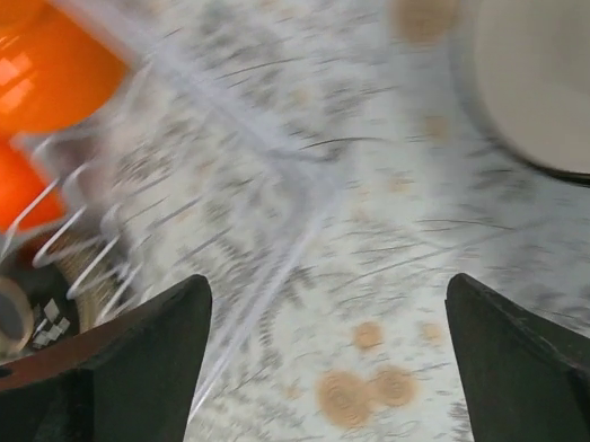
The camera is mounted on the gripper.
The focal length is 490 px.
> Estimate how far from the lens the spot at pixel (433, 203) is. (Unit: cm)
~29.7 cm.
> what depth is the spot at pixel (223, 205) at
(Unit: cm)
~37.2 cm.
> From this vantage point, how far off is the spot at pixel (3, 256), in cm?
~42.2 cm.
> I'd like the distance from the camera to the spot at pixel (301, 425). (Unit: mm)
~373 mm.
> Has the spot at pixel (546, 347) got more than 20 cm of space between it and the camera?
No.
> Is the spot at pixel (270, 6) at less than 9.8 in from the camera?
No.
